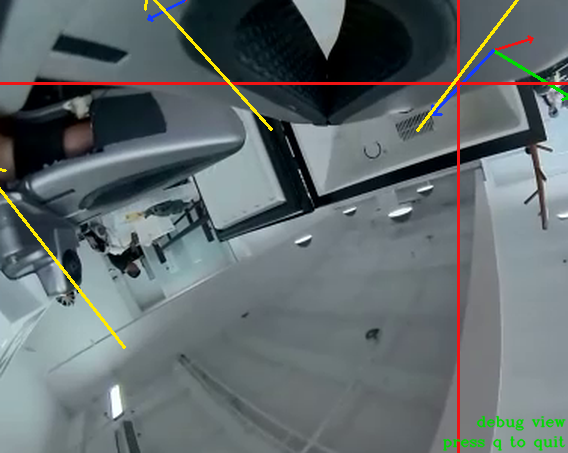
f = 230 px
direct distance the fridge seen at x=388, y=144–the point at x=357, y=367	9.3 feet.
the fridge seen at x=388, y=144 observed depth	1.6 feet.
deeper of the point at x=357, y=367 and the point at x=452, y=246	The point at x=452, y=246.
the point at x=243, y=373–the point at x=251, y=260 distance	8.0 feet.
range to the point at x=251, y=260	17.0 feet.
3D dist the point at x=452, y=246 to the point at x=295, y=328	10.7 feet.
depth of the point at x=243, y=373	10.8 feet.
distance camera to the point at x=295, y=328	12.5 feet.
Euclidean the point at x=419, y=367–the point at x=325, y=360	4.2 feet.
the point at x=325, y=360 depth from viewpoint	9.3 feet.
